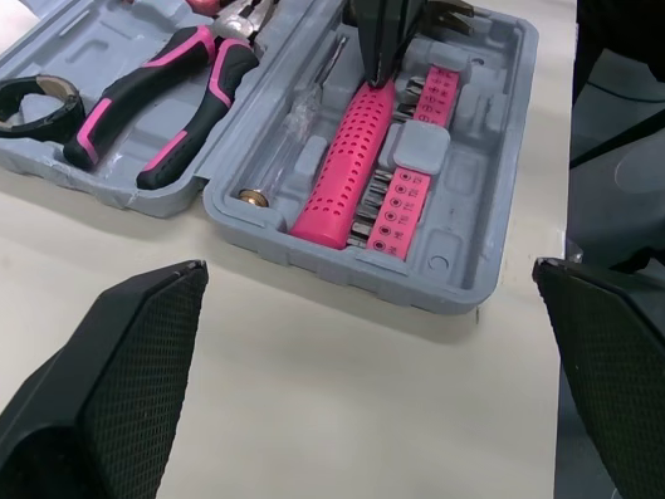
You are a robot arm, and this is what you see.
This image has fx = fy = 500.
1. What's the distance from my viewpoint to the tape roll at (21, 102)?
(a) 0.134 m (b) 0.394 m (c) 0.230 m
c
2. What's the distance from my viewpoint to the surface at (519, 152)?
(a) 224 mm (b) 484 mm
a
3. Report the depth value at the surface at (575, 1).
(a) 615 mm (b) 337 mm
b
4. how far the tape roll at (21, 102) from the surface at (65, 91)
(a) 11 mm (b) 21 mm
b
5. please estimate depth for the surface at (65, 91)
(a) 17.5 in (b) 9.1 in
b
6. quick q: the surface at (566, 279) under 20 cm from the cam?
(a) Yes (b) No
a
